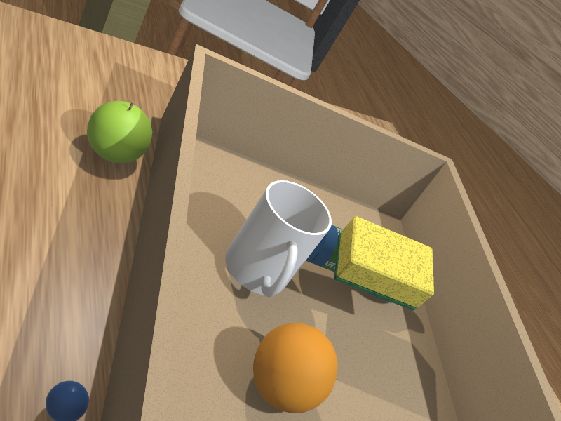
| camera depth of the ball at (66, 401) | 0.445 m |
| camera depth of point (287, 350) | 0.526 m |
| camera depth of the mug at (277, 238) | 0.613 m |
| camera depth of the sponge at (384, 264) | 0.626 m |
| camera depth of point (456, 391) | 0.689 m |
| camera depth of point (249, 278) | 0.650 m |
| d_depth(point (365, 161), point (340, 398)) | 0.246 m |
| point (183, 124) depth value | 0.613 m |
